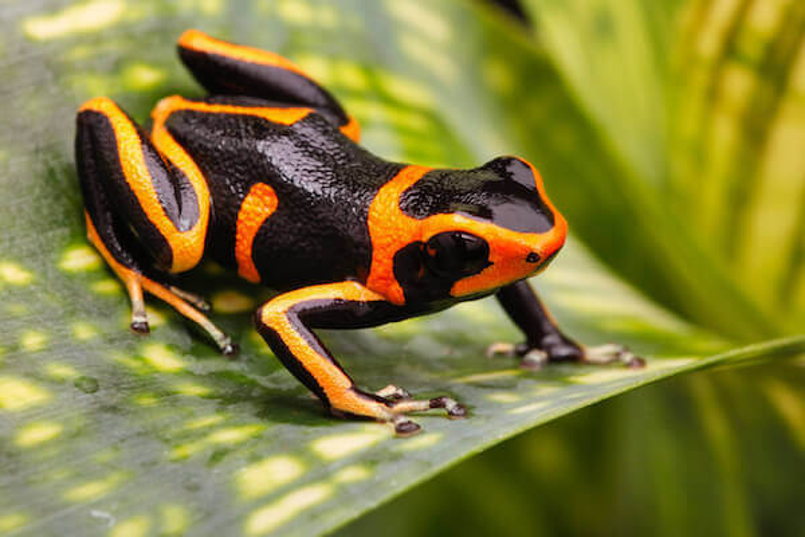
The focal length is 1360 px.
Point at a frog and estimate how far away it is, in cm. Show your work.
Location: (313, 223)
Edges: (75, 134), (639, 360)
Size in pixels = sqrt((639 - 75)^2 + (360 - 134)^2) = 608 px
True size: about 1.9 cm
Distance = focal length * true size / size in pixels = 1360 * 1.9 / 608 = 4.2 cm
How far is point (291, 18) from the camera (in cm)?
5.0
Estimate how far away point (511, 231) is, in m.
0.040
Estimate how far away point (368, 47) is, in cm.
5.2
